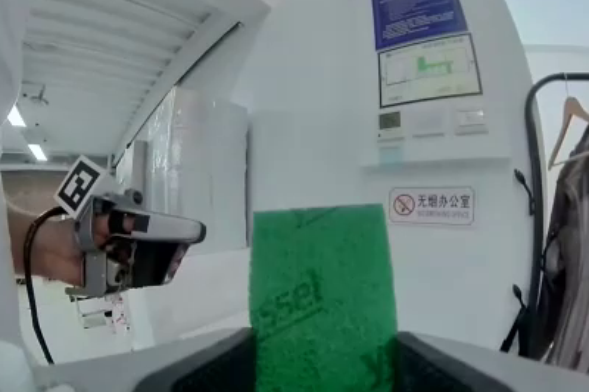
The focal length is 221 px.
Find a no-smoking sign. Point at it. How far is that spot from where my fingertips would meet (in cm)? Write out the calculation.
Where the fingertips would meet: pixel (311, 320), depth ≈ 10.7 cm
No-smoking sign: pixel (429, 205), depth ≈ 62.2 cm
Ahead = object depth - fingertip depth = 62.2 - 10.7 = 51.5 cm
Right of the fingertips ≈ 31.4 cm
Down from the fingertips ≈ -8.5 cm
Straight-line distance = √(ahead² + right² + down²) = √(51.5² + 31.4² + (-8.5)²) = 60.9 cm
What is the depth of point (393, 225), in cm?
68.5
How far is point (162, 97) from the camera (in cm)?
199.0
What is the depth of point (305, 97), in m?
0.875
